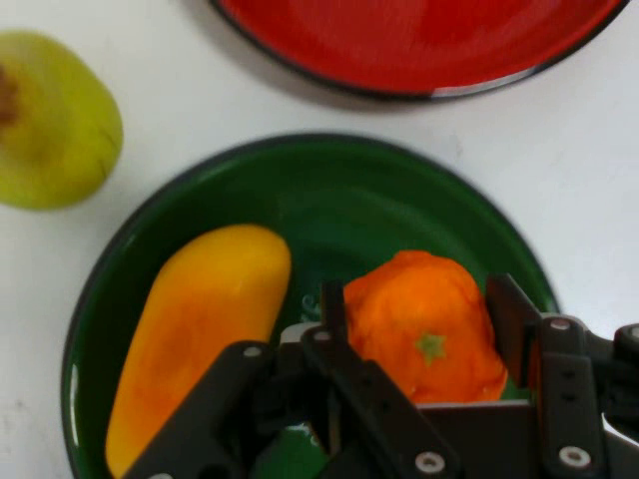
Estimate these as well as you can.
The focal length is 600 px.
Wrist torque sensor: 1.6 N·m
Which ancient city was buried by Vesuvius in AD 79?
Pompeii
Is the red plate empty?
The part of it in view is empty.
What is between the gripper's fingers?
A bumpy orange fruit with a green stem mark is between them.
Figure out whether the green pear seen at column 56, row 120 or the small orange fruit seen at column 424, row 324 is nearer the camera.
the small orange fruit
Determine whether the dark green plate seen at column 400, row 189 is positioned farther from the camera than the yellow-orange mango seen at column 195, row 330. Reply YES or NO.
YES
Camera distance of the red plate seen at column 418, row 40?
29.9 cm
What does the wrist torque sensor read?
1.6 N·m
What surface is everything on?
A white tabletop
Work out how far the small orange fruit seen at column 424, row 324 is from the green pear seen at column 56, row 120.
16.4 cm
